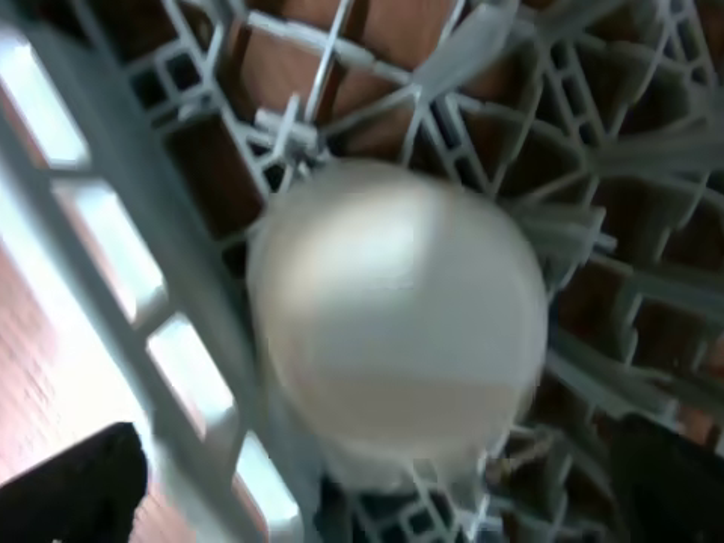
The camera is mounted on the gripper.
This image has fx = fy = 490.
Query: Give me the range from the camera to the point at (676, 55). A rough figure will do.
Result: 0.18 m
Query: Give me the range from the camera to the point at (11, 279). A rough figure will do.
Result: 0.19 m
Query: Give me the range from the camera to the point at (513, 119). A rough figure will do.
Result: 0.18 m
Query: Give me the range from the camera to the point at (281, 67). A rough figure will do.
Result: 0.18 m
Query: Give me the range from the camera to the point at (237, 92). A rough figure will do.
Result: 0.18 m
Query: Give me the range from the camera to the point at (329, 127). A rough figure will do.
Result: 0.18 m
